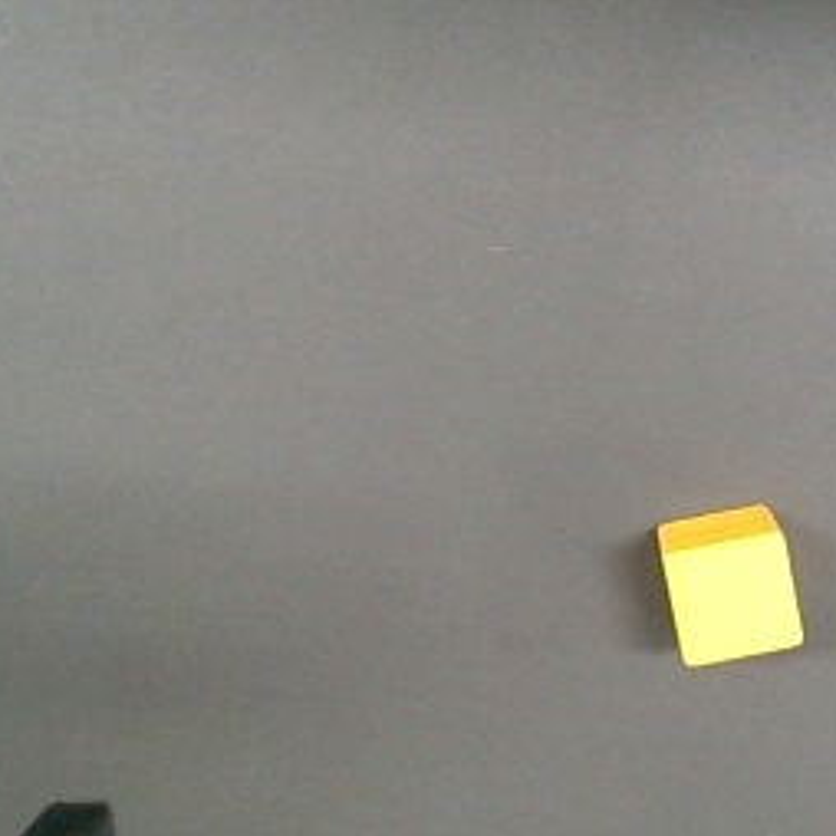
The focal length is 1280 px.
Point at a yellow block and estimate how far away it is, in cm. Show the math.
Location: (725, 557)
Endpoints: (716, 515), (745, 657)
Span in pixels = sqrt((745 - 716)^2 + (657 - 515)^2) = 145 px
Real span ≈ 6.0 cm
Depth = focal length * real span / span in pixels = 1280 * 6.0 / 145 = 53.0 cm
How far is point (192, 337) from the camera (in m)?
0.558
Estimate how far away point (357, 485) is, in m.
0.567
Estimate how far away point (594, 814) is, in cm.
58.9
